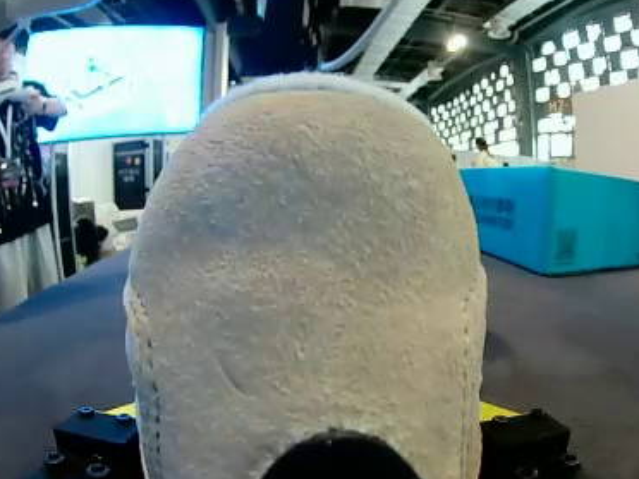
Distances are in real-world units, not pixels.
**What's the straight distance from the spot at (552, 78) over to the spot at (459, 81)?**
Roughly 2.21 m.

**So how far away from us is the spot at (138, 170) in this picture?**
Roughly 4.26 m.

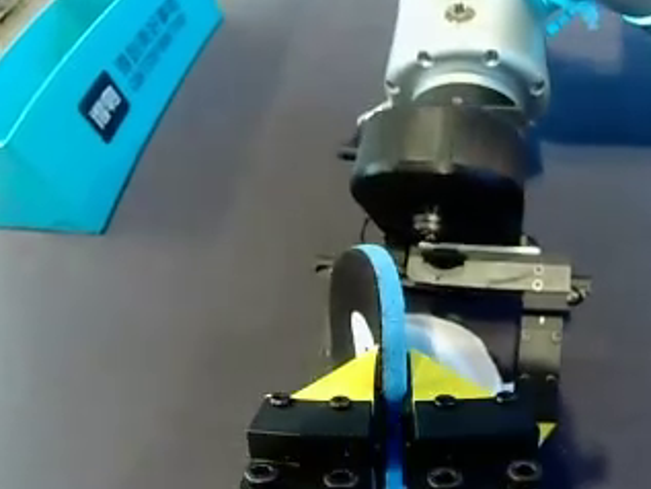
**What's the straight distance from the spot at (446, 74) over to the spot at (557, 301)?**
Roughly 0.12 m.

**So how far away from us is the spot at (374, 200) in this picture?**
Roughly 0.17 m.

